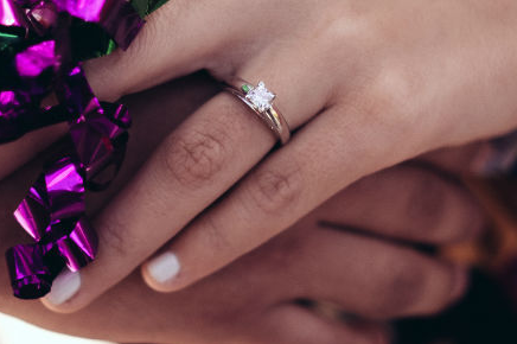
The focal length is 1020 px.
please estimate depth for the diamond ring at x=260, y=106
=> 26.4 cm
